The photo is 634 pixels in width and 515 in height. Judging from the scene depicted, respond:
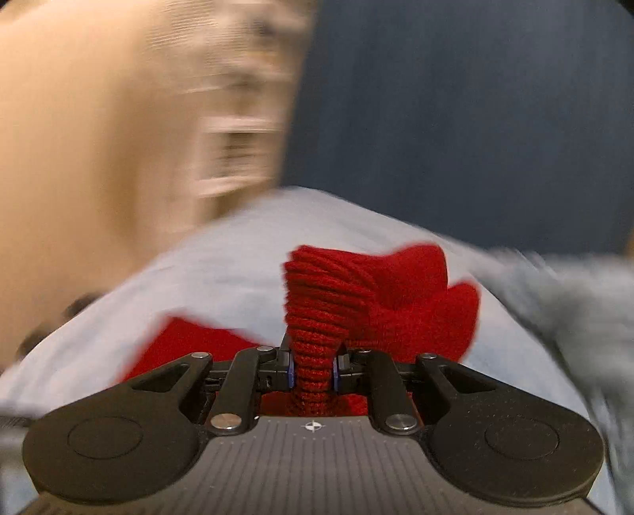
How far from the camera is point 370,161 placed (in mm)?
1221

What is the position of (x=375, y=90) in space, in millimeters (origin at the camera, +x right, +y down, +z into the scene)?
(252, -753, 1085)

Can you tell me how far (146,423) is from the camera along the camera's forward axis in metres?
0.051

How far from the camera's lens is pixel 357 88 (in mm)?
1097

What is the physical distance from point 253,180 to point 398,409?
4.418 ft

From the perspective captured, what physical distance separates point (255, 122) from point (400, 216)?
0.760 m

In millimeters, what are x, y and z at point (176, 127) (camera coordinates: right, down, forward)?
(-459, -466, 827)

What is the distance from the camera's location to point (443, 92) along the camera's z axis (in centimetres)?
102.0

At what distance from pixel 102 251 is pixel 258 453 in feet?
3.506

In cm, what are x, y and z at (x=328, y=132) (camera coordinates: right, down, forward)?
(5.7, -59.5, 120.5)

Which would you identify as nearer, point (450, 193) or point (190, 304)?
point (190, 304)

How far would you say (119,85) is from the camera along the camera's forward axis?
2.040ft

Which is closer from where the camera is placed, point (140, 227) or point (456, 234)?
point (140, 227)

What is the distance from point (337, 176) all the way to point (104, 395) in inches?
51.67

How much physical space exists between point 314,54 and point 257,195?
730 millimetres

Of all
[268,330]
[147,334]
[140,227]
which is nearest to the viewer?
[147,334]

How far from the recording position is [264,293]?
0.538 meters

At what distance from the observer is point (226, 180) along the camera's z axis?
3.565ft

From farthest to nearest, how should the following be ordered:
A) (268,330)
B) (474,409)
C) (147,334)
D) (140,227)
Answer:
(140,227) > (268,330) > (147,334) > (474,409)

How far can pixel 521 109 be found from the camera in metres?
0.936

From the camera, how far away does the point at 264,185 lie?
1381 millimetres

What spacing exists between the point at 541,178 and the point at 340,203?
954 mm

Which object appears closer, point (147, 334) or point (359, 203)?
point (147, 334)
